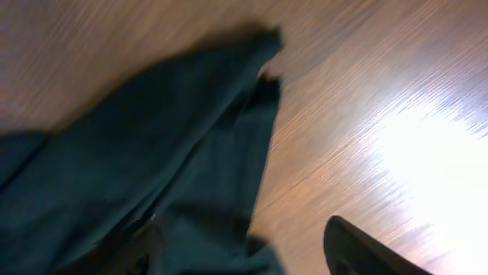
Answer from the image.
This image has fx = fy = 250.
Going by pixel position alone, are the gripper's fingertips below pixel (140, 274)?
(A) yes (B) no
(B)
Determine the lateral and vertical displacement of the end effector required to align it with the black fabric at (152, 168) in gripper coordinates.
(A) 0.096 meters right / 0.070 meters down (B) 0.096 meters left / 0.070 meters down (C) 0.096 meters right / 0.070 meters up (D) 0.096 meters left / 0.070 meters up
(B)
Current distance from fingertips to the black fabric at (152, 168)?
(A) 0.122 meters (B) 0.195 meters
(B)
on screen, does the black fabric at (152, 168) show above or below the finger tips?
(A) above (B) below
(A)
